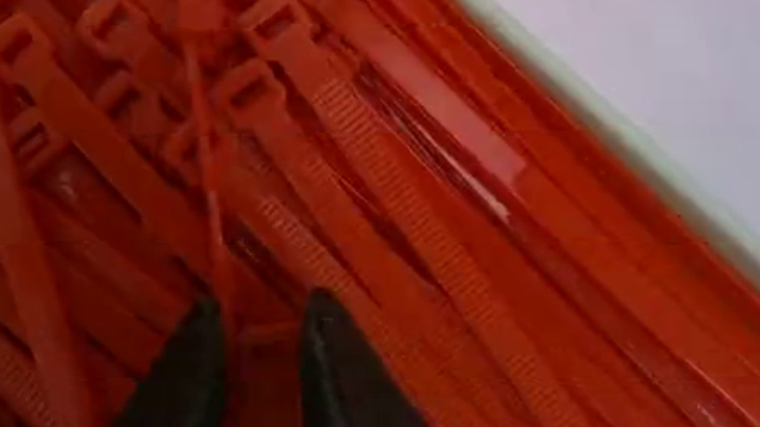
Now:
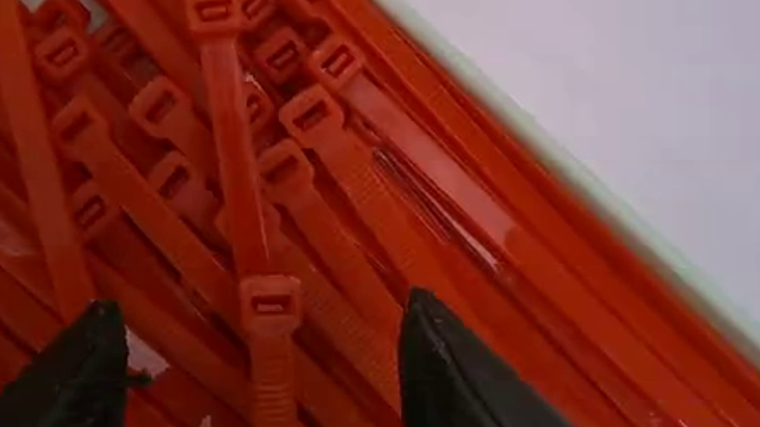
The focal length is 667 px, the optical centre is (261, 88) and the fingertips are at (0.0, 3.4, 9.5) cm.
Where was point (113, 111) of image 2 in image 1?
[59, 30]
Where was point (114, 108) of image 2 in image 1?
[61, 27]
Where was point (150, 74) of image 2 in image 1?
out of view
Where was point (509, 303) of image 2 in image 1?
[508, 245]
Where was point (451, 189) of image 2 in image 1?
[441, 115]
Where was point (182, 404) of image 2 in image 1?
[130, 346]
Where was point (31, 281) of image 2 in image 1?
out of view
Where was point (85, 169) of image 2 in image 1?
[27, 94]
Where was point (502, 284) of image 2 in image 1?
[501, 225]
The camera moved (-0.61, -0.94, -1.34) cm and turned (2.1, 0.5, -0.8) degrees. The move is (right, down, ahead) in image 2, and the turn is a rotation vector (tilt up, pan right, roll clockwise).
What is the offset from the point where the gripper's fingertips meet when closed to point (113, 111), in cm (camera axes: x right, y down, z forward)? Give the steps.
Same point in image 1: (59, 30)
Lens distortion: small
Without the rotation = (59, 30) rotated by (-2.1, -0.5, 0.8) degrees = (54, 52)
Disparity in x = 54 - 113 = -59 px
Pixels from centre = 54 - 261 = -207 px
Depth = (focal length × move right - pixels from centre × move ahead) / disparity = (667 × (-0.61) - (-207) × (-1.34)) / (-59) = (-406.87 - 277.38) / (-59) = -684.25 / (-59) = 11.6 cm
Right of the camera = (x - centre x) × depth / focal length = (113 - 261) × 11.6 / 667 = -2.6 cm
Down from the camera = (y - centre y) × depth / focal length = (111 - 88) × 11.6 / 667 = 0.4 cm
From the fingertips = (right, down, depth) - fingertips = (-2.6, 0.4, 11.6) - (0.0, 3.4, 9.5) = (-2.6, -3.0, 2.1) cm
Is that point where the fingertips would close? no
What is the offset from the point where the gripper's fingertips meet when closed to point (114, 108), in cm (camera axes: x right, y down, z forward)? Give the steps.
Same point in image 1: (61, 27)
Lens distortion: small
Without the rotation = (61, 27) rotated by (-2.1, -0.5, 0.8) degrees = (56, 49)
Disparity in y = 49 - 108 = -59 px
Pixels from centre = 49 - 88 = -39 px
Depth = (focal length × move down - pixels from centre × move ahead) / disparity = (667 × (-0.94) - (-39) × (-1.34)) / (-59) = (-626.98 - 52.26) / (-59) = -679.24 / (-59) = 11.5 cm
Right of the camera = (x - centre x) × depth / focal length = (114 - 261) × 11.5 / 667 = -2.5 cm
Down from the camera = (y - centre y) × depth / focal length = (108 - 88) × 11.5 / 667 = 0.3 cm
From the fingertips = (right, down, depth) - fingertips = (-2.5, 0.3, 11.5) - (0.0, 3.4, 9.5) = (-2.5, -3.1, 2.0) cm
Is that point where the fingertips would close? no
